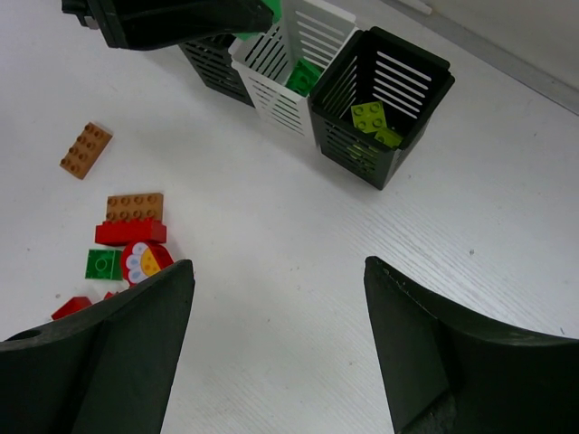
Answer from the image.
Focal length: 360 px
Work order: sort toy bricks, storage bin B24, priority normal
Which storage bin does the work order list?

The work order lists storage bin B24.

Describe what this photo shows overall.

A pale tabletop holds a scatter of toy building bricks on the left and a group of slotted black and white baskets at the top. Some of the baskets have bricks inside them. Dark gripper parts show along the bottom edge, and another dark gripper reaches in from the top left.

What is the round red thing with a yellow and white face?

A round toy block

Estimate how much forward motion is left before the fingertips draw even with the green brick near (303, 77). Tell me briefly.

0.254 m ahead.

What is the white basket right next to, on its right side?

A black basket

Distance from the jaw tips to the black container near (384, 90) along the approach axis? Tell me briefly.

About 0.231 m.

How should I move, left or right, to get my gripper in line with the green brick near (303, 77)? Tell me briefly.

Right!

Does aligning the hand with the black container near (384, 90) involve moving right?

yes

